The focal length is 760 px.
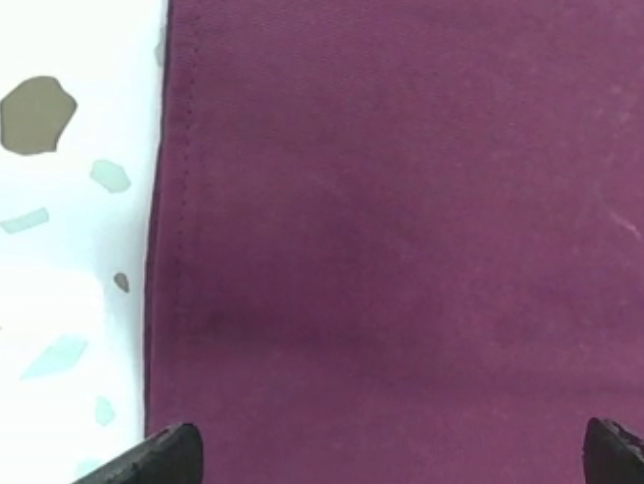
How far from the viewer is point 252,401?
0.662 feet

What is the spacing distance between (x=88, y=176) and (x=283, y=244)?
1.84 inches

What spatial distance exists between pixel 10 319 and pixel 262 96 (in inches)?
3.14

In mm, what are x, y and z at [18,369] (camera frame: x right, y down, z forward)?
(-73, 31, 194)

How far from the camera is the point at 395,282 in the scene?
19.7 cm

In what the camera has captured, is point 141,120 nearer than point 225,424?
Yes

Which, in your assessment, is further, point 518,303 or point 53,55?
point 518,303

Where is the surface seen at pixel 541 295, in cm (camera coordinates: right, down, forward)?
(6.0, 1.5, 20.3)

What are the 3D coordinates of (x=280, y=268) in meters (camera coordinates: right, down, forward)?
(-0.010, 0.007, 0.193)

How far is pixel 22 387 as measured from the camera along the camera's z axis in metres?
0.196

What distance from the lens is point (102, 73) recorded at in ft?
0.587

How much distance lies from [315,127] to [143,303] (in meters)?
0.060

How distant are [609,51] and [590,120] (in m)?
0.017

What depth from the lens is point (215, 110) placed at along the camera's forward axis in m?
0.182

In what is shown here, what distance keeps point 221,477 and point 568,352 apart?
0.102 m

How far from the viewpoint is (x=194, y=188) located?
0.610ft

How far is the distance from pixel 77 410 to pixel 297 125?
0.298ft

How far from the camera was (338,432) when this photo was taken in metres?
0.208

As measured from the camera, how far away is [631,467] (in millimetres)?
109

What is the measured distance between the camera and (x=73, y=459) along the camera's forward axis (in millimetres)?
202
